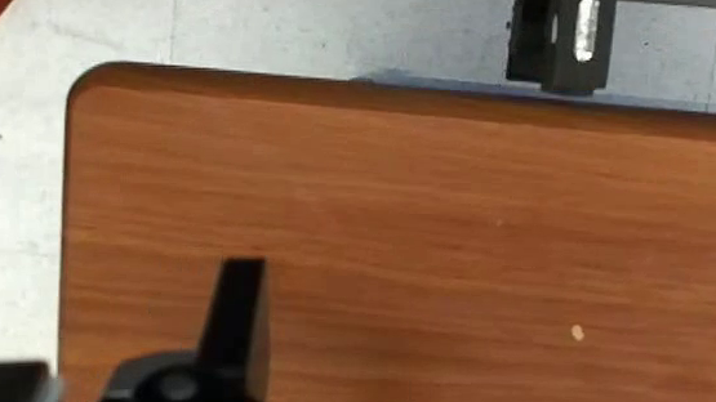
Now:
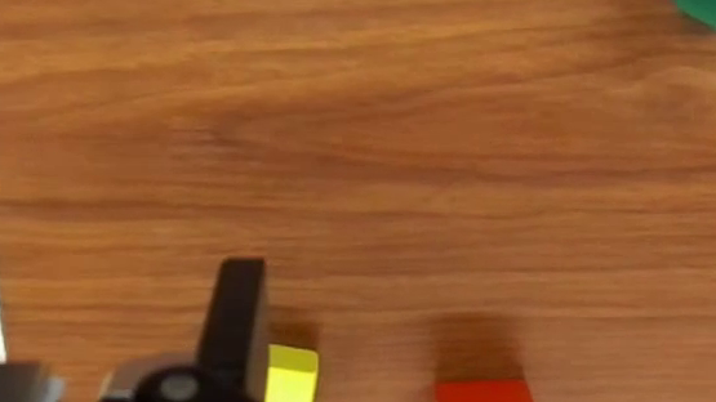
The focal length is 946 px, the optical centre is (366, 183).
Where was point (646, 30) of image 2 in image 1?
[609, 394]
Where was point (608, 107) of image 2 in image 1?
out of view
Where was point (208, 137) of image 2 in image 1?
out of view
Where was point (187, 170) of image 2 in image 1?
out of view
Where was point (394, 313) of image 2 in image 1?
out of view
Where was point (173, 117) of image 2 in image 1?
out of view
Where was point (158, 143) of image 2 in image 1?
out of view
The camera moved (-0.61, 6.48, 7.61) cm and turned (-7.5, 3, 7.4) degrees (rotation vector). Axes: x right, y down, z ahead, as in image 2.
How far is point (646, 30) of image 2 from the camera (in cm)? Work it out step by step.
Match in image 1: (609, 394)
Lens distortion: small
With the camera's turn undone = (609, 394) rotated by (7.5, -3, -7.4) degrees = (569, 237)
Disparity in y = 237 - 30 = 207 px
Pixels from centre = 237 - 183 = 54 px
Depth = (focal length · move down - pixels from centre · move ahead) / disparity = (946 · 6.48 - 54 · 7.61) / 207 = (6130.08 - 410.94) / 207 = 5719.14 / 207 = 27.6 cm
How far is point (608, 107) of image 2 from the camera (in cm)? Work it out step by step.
Match in image 1: out of view, so can't triangulate
Depth ≈ 28.2 cm
